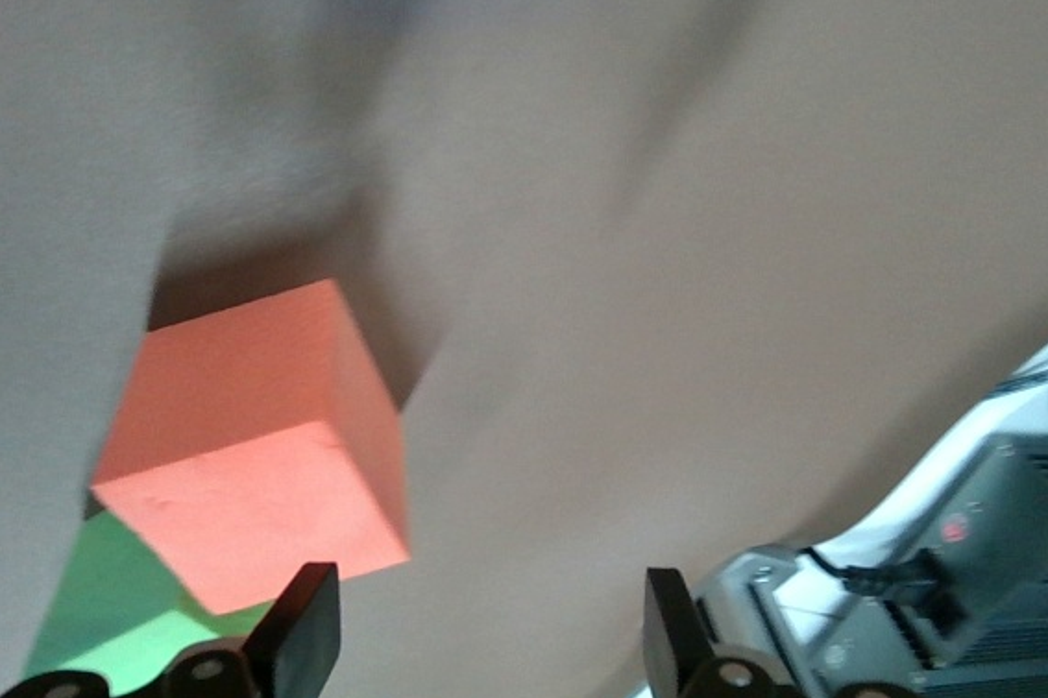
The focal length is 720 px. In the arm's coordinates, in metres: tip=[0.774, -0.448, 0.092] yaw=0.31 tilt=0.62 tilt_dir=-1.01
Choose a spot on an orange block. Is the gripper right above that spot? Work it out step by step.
Orange block: pixel (254, 458)
Going straight down, the gripper lands at: (451, 356)
Gap right in the picture ≈ -0.049 m
Gap up in the picture ≈ 0.027 m, after correcting for the viewing angle (in raw pixels, the point is below the landing spot)
Picture right, in the arm's axes = (cos(yaw), sin(yaw)) = (cos(0.31), sin(0.31)) = (0.952, 0.305)
Picture up, in the arm's axes = (-sin(yaw), cos(yaw)) = (-0.305, 0.952)
Move = gap right · picture right + gap up · picture up = -0.049 · (0.952, 0.305) + 0.027 · (-0.305, 0.952) = (-0.055, 0.011) m
New position = tip + move = (0.774, -0.448) + (-0.055, 0.011) = (0.719, -0.437) m
Length of the move = √((-0.055)² + 0.011²) = 0.056 m
Lined up (within 0.02 m)? 0.056 ≥ 0.02, so no
